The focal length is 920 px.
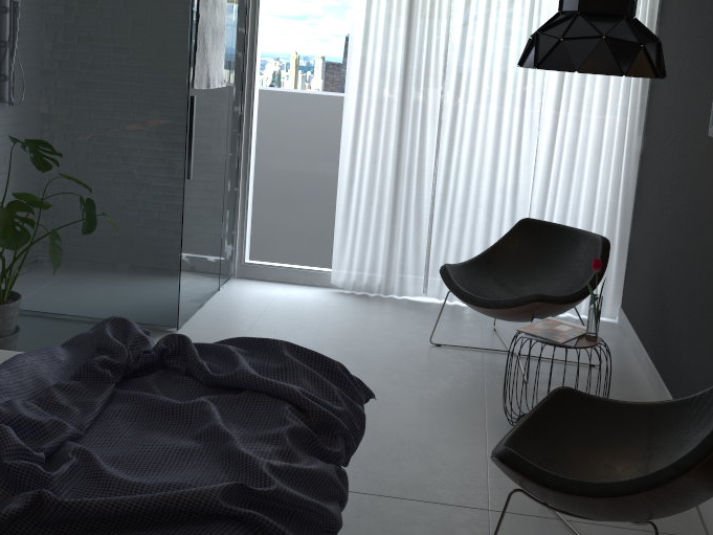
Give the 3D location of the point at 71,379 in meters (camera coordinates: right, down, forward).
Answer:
(-0.87, 0.34, 2.84)

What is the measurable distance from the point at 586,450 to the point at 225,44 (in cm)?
322

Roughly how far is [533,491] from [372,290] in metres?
3.28

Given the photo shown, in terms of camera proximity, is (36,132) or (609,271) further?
(609,271)

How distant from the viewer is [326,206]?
19.9ft

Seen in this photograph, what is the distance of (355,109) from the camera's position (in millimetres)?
5774

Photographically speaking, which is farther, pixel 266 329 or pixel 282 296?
pixel 282 296

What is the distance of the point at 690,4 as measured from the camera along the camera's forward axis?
465 cm

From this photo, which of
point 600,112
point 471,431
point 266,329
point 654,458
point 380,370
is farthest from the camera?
point 600,112

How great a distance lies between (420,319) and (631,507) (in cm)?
300

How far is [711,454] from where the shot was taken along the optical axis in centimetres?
253

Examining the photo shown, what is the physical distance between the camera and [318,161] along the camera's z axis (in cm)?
600

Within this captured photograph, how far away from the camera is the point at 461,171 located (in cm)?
581

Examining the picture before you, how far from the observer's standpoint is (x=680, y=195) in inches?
179

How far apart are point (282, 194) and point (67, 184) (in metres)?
1.57

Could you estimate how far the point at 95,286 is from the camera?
504 centimetres

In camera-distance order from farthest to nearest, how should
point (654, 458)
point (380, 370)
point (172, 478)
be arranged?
point (380, 370), point (654, 458), point (172, 478)

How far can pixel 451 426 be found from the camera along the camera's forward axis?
4097 mm

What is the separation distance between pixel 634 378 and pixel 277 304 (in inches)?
83.5

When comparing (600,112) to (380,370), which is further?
(600,112)

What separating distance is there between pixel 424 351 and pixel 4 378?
9.02 ft

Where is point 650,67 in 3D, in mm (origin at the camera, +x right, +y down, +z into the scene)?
(1147, -779, 3564)

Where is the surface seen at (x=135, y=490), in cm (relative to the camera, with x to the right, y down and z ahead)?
(-53, 53, 226)
